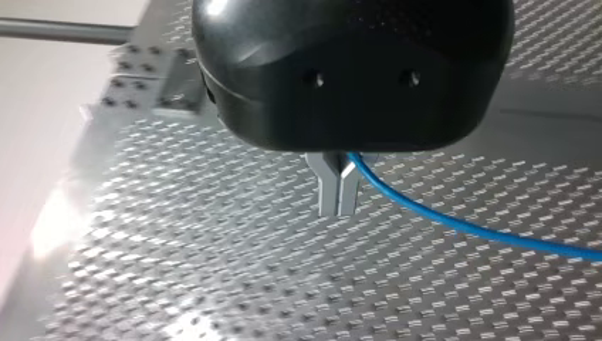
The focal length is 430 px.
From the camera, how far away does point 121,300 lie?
0.405m

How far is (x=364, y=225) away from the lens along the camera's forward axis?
423 millimetres

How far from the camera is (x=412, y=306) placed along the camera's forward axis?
38.1 cm

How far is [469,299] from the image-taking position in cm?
38.0

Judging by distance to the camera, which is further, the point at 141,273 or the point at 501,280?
the point at 141,273

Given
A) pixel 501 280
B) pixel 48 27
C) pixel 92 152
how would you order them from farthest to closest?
1. pixel 48 27
2. pixel 92 152
3. pixel 501 280

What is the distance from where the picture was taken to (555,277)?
384mm

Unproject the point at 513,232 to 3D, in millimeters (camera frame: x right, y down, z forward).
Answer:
(195, 45, 408)

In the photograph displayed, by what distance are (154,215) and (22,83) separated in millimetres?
334

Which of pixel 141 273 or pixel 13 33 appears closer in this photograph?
pixel 141 273

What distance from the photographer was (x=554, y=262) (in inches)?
15.36

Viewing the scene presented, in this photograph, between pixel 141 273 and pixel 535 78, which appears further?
pixel 535 78

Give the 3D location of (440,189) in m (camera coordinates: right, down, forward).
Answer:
(0.136, 0.006, 0.435)

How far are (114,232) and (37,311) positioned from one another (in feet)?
0.319

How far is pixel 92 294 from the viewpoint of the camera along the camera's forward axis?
0.410 meters

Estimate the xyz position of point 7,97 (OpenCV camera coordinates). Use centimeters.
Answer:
(-40.7, -11.8, 59.0)

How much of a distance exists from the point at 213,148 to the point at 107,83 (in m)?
0.228

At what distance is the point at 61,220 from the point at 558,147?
1.717ft

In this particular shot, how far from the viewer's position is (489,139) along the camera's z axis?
0.461 metres

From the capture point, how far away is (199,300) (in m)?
0.399

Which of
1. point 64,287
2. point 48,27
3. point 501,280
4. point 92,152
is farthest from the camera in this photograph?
point 48,27

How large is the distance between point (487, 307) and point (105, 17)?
2.117 ft

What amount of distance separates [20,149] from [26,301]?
0.220m
